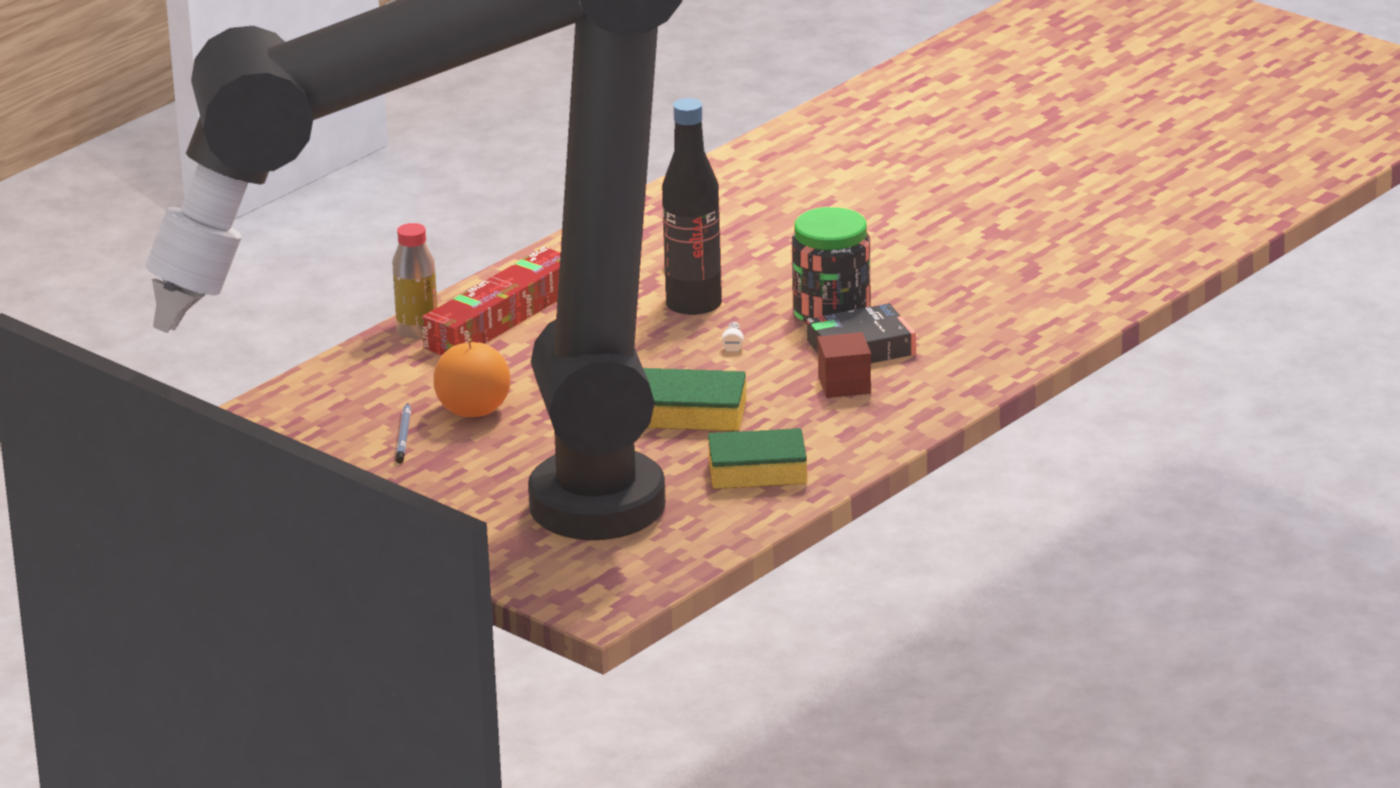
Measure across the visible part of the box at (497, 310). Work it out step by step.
Physical size ≈ 5.8 cm
Endpoints: (481, 282), (508, 329)
Size in pixels = √((508 − 481)² + (329 − 282)²) = 54 px
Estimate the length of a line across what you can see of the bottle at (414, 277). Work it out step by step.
Physical size ≈ 12.4 cm
Endpoints: (411, 223), (418, 337)
Size in pixels = √((418 − 411)² + (337 − 223)²) = 114 px
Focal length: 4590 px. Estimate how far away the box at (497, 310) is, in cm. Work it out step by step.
Depth = focal length × physical size / size in pixels = 4590 × 5.8 / 54 = 493.0 cm
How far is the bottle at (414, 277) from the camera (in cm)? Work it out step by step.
Depth = focal length × physical size / size in pixels = 4590 × 12.4 / 114 = 499.3 cm
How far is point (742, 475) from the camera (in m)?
4.51
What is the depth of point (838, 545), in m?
6.12
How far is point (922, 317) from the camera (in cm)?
482.7
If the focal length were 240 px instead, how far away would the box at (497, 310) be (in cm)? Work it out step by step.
Depth = focal length × physical size / size in pixels = 240 × 5.8 / 54 = 25.8 cm
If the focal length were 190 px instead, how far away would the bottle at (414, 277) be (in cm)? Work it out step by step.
Depth = focal length × physical size / size in pixels = 190 × 12.4 / 114 = 20.7 cm
